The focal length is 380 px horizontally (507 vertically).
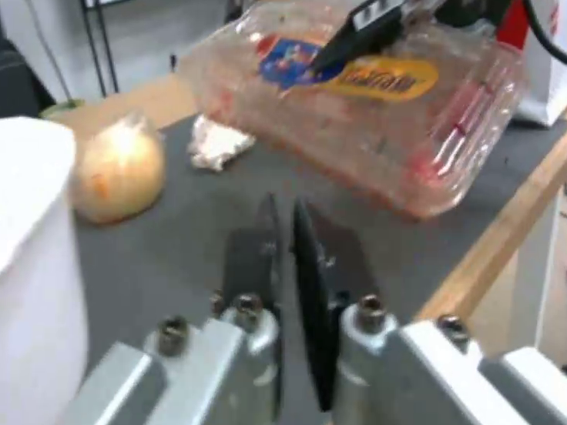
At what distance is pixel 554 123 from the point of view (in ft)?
1.316

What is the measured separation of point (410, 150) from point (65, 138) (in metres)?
0.181

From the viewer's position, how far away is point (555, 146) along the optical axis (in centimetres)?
36.9

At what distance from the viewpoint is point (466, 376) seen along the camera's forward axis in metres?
0.071

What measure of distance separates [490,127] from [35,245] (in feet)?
0.677

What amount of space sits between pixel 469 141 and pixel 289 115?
9.7 centimetres

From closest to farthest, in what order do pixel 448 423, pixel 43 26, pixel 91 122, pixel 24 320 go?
1. pixel 448 423
2. pixel 24 320
3. pixel 91 122
4. pixel 43 26

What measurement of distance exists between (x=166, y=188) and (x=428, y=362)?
1.059 ft

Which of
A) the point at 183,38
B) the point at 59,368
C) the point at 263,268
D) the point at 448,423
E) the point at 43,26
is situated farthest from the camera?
the point at 183,38

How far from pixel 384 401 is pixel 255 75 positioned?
0.661 ft

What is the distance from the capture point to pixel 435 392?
7.1cm

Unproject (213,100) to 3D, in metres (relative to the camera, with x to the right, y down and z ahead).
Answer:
(-0.051, -0.061, 0.268)

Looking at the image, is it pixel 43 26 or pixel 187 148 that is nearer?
pixel 187 148

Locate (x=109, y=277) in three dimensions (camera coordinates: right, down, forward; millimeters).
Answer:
(-127, 36, 262)

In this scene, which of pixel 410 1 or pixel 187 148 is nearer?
pixel 410 1

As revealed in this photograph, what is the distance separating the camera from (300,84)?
0.235 m

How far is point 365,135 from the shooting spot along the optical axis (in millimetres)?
198

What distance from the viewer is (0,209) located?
0.742 feet

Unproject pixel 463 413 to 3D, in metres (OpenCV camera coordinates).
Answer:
(0.030, 0.026, 0.065)

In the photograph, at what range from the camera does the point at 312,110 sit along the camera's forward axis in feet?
0.718

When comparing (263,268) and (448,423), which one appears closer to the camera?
(448,423)

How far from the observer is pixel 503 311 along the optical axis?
4.228ft

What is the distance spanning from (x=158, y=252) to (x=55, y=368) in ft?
0.410
